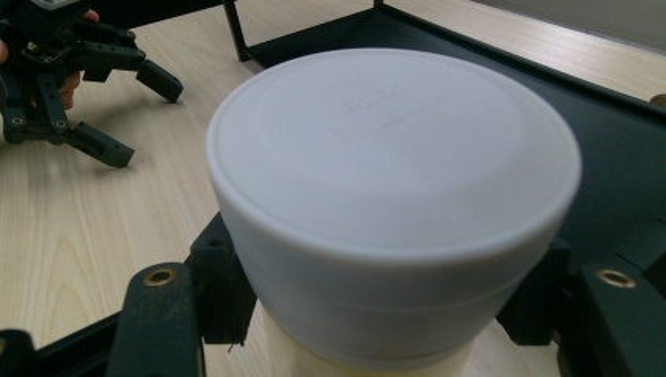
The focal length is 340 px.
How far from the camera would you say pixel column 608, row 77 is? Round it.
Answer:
around 12 inches
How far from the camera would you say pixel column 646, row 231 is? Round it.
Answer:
around 7 inches
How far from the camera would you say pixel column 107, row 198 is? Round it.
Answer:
around 9 inches
